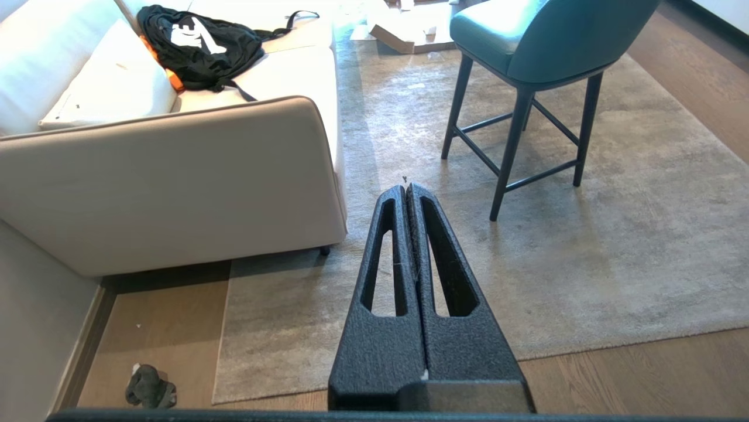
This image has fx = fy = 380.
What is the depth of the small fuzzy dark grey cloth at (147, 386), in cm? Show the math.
Physical size ≈ 12.9 cm
Edge pixels: (129, 382), (176, 393)
Size in the image = √((176 − 129)² + (393 − 382)²) = 48 px
Distance = focal length × physical size / size in the image = 380 × 12.9 / 48 = 102.1 cm
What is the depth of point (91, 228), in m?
0.994
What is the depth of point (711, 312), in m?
1.109
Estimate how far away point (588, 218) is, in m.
1.335
